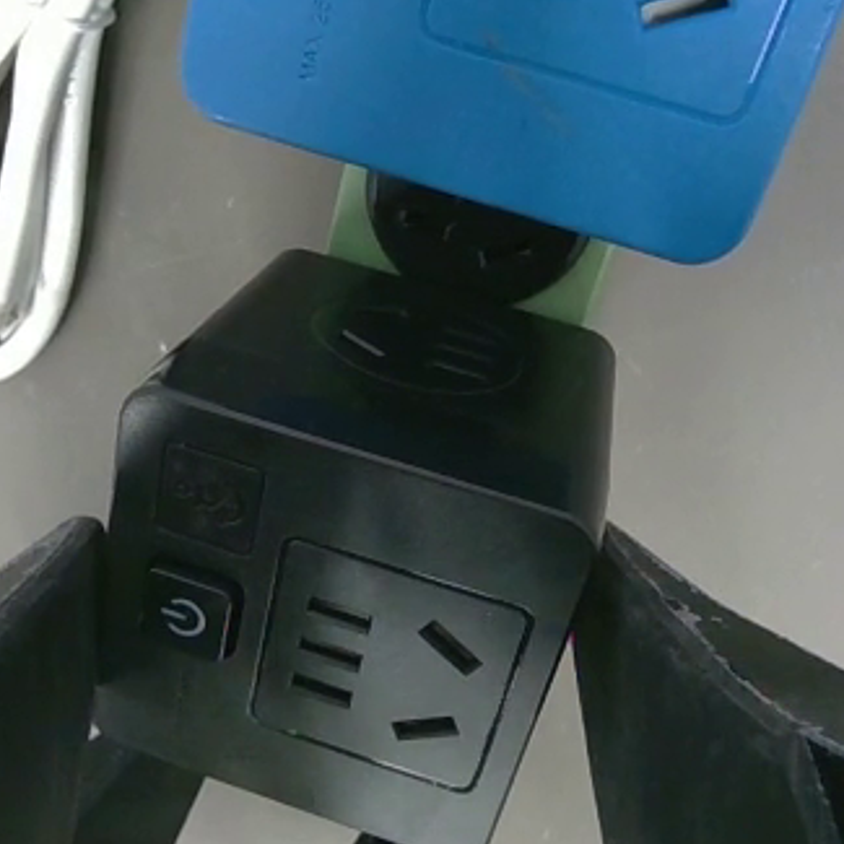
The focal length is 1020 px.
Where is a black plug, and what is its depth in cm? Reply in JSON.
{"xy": [359, 510], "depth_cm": 11.7}
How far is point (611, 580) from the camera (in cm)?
12.2
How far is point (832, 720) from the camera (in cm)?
7.8
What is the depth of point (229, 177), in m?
0.202
